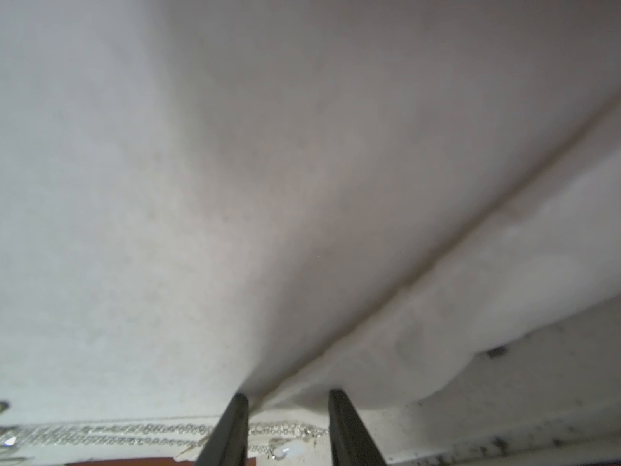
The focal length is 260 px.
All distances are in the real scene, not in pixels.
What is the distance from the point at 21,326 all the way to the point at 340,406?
0.089m

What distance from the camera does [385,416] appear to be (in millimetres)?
111

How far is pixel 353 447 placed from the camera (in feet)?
0.213

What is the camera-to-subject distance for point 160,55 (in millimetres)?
34

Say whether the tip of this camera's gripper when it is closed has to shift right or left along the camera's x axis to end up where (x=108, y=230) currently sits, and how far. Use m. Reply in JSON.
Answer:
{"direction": "left", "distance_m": 0.029}

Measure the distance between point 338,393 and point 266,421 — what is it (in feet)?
0.133

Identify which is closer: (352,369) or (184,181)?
(184,181)

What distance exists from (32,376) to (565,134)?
0.460 ft

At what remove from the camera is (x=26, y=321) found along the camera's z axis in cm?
5.4

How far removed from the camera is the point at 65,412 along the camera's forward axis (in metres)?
0.090

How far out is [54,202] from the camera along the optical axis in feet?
0.132

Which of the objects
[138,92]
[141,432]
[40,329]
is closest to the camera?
[138,92]

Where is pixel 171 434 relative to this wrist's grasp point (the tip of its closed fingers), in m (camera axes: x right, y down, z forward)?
(-0.060, 0.036, 0.024)

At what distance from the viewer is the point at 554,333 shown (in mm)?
76

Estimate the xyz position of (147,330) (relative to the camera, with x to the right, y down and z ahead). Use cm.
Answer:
(-4.3, 2.4, 6.4)

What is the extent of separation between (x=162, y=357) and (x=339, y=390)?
59mm

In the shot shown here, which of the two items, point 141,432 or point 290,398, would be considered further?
point 141,432

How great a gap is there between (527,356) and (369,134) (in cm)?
8.1

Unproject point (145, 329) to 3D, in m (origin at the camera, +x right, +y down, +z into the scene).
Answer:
(-0.043, 0.024, 0.063)

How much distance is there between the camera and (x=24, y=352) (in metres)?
0.061

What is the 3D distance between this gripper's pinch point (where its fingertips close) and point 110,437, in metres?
0.096

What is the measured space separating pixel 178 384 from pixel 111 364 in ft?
0.076

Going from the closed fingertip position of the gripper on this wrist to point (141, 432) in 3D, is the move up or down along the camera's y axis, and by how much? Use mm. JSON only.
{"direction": "down", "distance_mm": 31}

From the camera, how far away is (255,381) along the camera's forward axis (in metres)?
0.090

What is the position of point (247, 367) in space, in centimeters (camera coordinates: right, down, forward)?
(-2.1, 4.2, 8.3)

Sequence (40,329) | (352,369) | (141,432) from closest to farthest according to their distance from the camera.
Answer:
(40,329) → (352,369) → (141,432)

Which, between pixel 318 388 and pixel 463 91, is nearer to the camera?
pixel 463 91
